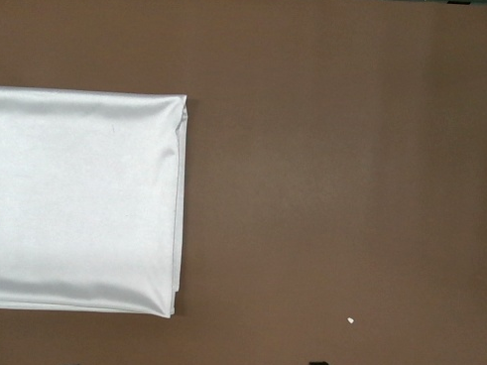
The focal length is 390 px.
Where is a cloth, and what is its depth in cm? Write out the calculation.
Pixel: (44, 193)
Endpoints: (35, 309), (45, 89)
Span in the image = √((45 − 35)² + (309 − 89)²) = 220 px
True span ≈ 34.6 cm
Distance from the camera = focal length × true span ÷ span in the image = 390 × 34.6 ÷ 220 = 61.3 cm
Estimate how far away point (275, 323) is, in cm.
61.8
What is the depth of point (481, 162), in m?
0.61
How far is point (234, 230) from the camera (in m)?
0.61
